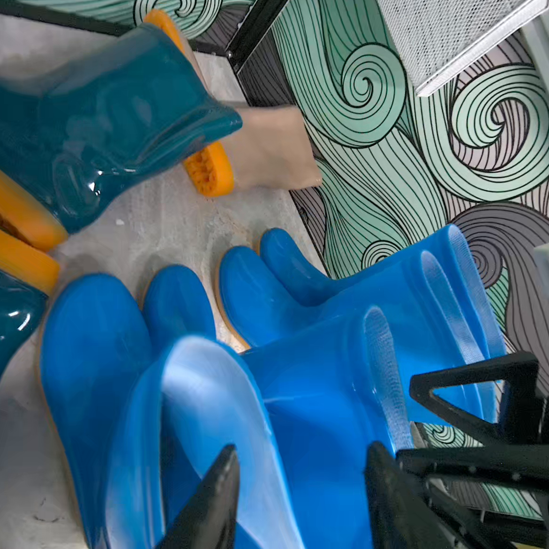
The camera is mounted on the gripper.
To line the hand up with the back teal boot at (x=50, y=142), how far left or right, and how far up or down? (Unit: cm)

23.6 centimeters left, then 5.7 centimeters up

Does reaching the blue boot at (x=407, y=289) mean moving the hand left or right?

Right

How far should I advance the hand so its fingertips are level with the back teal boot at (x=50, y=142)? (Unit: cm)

25.3 centimeters

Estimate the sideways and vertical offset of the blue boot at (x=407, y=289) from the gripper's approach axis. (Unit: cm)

9.3 centimeters right, then 5.2 centimeters down

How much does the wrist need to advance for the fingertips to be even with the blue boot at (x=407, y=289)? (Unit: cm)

18.4 centimeters

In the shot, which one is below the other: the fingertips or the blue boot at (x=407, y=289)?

The fingertips

